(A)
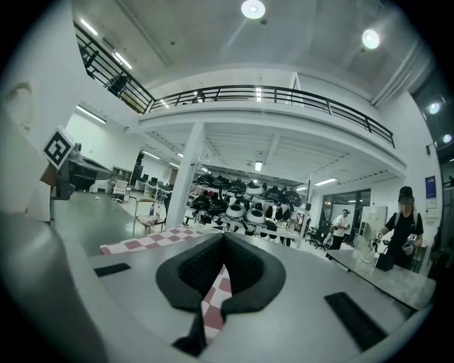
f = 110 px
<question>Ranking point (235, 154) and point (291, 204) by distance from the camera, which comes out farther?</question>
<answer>Point (235, 154) sits farther back.</answer>
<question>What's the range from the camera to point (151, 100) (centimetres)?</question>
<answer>282 cm.</answer>
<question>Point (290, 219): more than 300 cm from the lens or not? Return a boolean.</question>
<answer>False</answer>
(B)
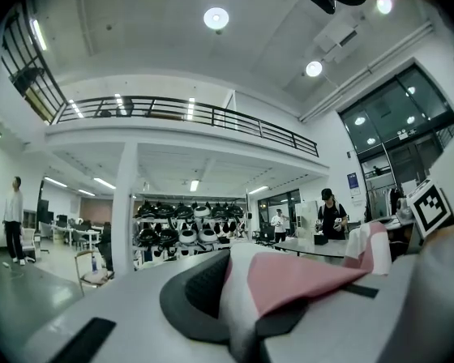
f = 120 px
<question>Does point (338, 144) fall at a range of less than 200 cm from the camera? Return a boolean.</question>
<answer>False</answer>
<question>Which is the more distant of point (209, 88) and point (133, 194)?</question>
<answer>It would be point (209, 88).</answer>
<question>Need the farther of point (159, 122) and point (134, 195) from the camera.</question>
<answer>The more distant is point (159, 122).</answer>
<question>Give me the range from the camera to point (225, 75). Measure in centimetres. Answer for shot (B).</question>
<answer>Around 310 cm.</answer>
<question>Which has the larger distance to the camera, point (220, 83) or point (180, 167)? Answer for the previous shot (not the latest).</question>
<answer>Point (220, 83) lies farther out.</answer>
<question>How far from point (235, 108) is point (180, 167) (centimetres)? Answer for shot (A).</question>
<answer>About 146 cm.</answer>
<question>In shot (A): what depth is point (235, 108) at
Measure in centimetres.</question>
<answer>176 cm, roughly.</answer>
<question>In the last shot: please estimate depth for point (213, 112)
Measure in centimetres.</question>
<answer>It's about 264 cm away.</answer>
